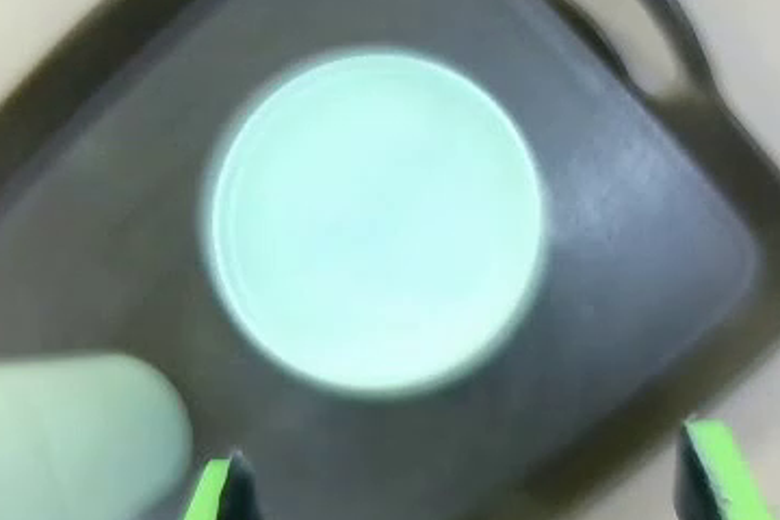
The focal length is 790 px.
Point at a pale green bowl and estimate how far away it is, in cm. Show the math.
Pixel: (373, 222)
Endpoints: (250, 337), (504, 111)
Apparent size = √((504 - 250)² + (337 - 111)²) = 340 px
Real size ≈ 11.4 cm
Distance = focal length · real size / apparent size = 790 · 11.4 / 340 = 26.5 cm
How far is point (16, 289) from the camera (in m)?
0.336
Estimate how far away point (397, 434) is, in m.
0.306
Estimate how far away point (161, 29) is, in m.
0.334
